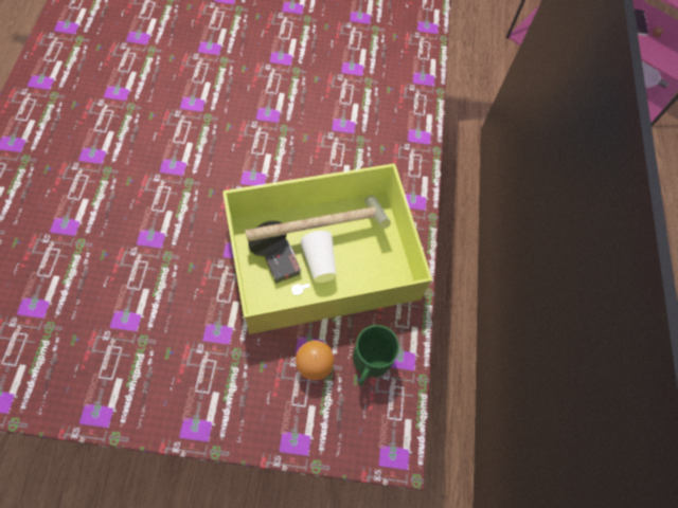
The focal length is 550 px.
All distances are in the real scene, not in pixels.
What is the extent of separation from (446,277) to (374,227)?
0.752 meters

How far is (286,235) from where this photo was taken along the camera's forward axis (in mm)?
1263

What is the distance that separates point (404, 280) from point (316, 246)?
0.226 m

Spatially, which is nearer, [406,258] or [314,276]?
[314,276]

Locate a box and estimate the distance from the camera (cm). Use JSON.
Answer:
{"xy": [283, 264], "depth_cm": 125.8}

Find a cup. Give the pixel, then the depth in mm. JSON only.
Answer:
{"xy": [320, 255], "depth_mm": 1229}

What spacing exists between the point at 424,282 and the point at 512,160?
82.8cm

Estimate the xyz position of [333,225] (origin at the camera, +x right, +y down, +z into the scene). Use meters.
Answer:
(-0.014, -0.068, 1.340)

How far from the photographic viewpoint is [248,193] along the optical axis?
1248 millimetres

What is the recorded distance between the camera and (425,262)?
1.184 meters

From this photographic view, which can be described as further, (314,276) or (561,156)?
(561,156)

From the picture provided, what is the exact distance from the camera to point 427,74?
1.571 m

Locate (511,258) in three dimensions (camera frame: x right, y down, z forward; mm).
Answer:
(522, 14, 1669)

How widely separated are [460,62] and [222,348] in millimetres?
1841

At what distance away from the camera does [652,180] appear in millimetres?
972

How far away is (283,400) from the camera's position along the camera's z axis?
3.802 feet

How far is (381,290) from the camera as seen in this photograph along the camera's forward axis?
45.45 inches

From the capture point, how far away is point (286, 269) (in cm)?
125.3

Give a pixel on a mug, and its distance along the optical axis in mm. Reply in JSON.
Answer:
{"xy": [375, 351], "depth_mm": 1213}

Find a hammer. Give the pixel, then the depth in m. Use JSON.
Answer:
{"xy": [323, 221], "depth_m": 1.264}
